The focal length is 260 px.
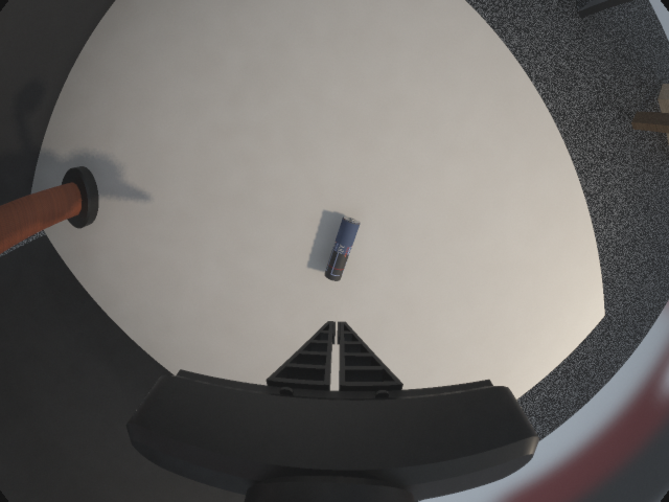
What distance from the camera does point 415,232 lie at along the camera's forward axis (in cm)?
26.3

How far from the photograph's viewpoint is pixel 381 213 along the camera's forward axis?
25.7 centimetres

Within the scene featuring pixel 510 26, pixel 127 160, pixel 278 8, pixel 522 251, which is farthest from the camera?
pixel 510 26

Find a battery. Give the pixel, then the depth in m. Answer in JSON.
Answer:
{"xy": [342, 248], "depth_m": 0.250}

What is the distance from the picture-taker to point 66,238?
0.865 ft

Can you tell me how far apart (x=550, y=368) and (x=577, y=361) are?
2.301 meters

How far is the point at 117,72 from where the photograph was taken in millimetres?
185

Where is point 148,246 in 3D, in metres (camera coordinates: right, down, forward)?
(-0.238, -0.006, 0.269)

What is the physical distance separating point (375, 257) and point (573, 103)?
157.1 centimetres

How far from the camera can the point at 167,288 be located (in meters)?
0.290

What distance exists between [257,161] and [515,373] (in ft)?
1.776

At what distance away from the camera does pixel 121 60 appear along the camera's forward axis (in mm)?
179

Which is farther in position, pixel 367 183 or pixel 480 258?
pixel 480 258

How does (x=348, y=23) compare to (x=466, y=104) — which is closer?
(x=348, y=23)

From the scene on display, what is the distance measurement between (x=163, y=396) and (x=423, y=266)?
0.881ft

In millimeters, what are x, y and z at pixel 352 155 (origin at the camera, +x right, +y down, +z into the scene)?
(18, -93, 236)

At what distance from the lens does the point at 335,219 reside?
259 mm

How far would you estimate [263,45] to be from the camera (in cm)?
19.3
